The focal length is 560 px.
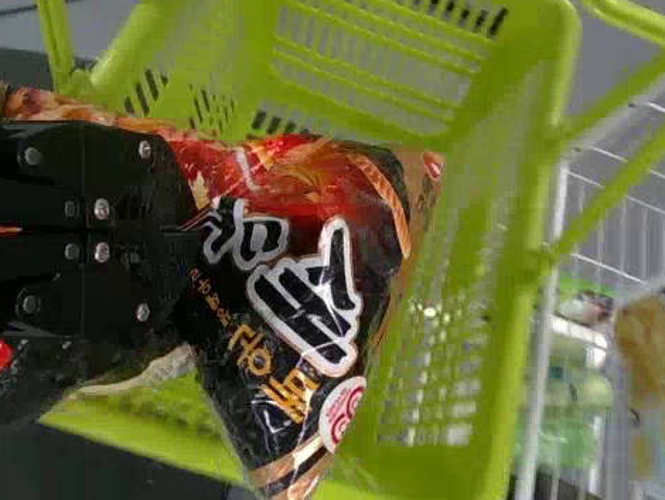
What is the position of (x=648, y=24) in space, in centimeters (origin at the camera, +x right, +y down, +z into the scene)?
(10.3, -7.3, 16.9)

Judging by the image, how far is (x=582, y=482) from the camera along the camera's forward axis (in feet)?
2.206

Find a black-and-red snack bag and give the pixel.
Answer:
[309,259]

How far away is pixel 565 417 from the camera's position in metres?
0.682

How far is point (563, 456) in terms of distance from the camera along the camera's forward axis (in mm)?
677

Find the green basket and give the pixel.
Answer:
[504, 359]

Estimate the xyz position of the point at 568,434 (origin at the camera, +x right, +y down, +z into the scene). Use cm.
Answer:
(29.5, 23.2, 68.2)

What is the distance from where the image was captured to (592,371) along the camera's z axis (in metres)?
0.695

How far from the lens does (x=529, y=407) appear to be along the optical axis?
43.7 cm

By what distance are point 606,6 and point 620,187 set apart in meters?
0.075

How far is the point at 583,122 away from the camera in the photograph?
0.268 metres

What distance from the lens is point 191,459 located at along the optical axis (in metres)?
0.266

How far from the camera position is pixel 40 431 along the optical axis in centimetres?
63.8
